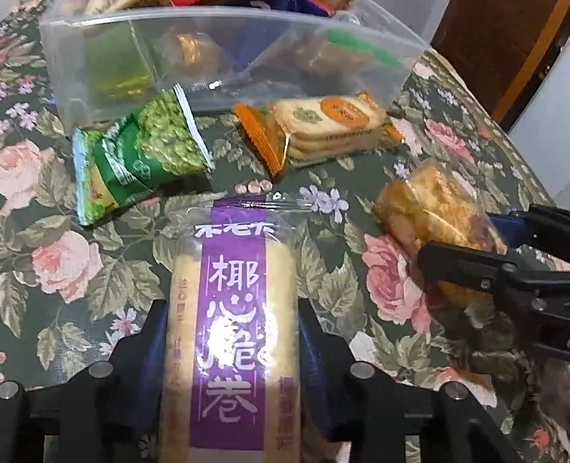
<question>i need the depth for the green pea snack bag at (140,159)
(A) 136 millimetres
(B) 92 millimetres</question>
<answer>(A) 136 millimetres</answer>
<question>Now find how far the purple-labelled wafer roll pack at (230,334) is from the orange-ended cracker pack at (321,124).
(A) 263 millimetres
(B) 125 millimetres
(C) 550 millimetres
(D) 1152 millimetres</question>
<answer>(B) 125 millimetres</answer>
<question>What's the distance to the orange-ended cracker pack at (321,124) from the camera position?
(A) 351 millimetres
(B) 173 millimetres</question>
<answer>(B) 173 millimetres</answer>
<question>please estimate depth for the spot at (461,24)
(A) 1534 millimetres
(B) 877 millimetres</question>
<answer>(A) 1534 millimetres</answer>
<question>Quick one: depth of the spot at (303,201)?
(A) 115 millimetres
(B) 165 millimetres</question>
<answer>(B) 165 millimetres</answer>
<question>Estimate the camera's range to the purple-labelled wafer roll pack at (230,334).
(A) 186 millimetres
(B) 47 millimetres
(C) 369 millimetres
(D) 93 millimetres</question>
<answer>(D) 93 millimetres</answer>
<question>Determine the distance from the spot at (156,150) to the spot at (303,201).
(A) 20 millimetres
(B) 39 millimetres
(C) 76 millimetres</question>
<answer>(C) 76 millimetres</answer>
